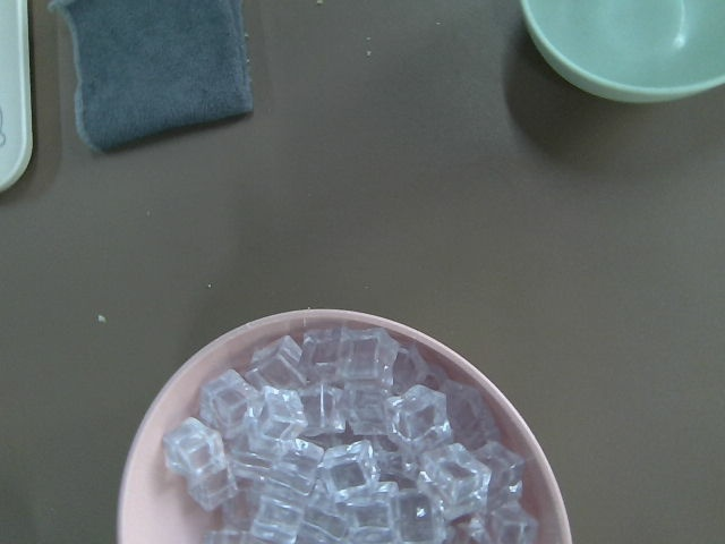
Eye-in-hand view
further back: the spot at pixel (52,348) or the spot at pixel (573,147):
the spot at pixel (52,348)
